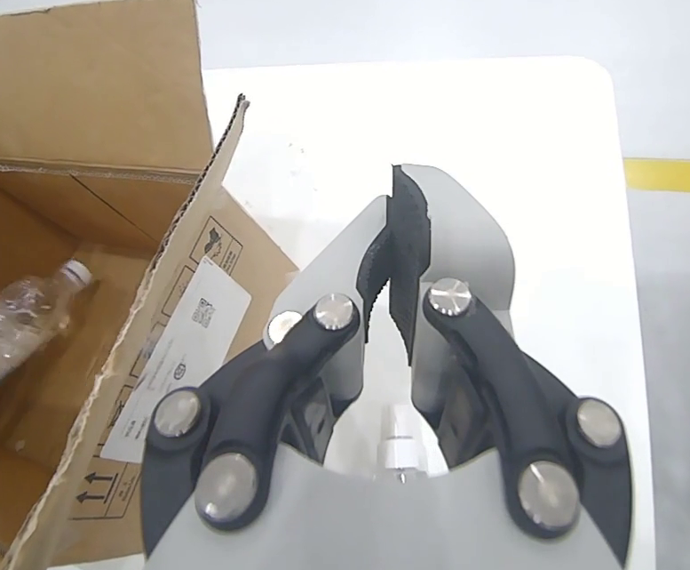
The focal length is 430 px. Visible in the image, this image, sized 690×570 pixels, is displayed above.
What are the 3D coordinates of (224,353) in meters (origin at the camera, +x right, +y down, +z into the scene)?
(-0.095, 0.051, 0.358)

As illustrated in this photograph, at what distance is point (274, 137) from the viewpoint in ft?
1.755

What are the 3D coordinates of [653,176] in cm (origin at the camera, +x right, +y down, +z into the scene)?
(78.3, -26.2, 96.7)

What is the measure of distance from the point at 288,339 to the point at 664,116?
1370mm

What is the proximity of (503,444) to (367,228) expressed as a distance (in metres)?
0.064

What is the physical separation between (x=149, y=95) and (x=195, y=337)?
17.0cm

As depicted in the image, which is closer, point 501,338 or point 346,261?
point 501,338

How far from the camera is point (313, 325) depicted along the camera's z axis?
3.52 inches

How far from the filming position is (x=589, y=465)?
6.7cm

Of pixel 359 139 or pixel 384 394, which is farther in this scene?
pixel 359 139

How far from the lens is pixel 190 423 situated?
0.252ft

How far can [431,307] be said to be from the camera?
89mm

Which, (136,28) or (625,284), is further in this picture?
(625,284)

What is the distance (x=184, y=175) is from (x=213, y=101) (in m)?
0.353

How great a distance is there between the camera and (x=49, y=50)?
0.303 meters

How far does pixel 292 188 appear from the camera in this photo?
0.494 m

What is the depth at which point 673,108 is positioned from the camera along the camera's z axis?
3.318 feet

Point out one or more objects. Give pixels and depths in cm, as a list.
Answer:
- worktop [522,147]: 42.0 cm
- white shipping label [173,360]: 30.8 cm
- box [68,100]: 31.9 cm
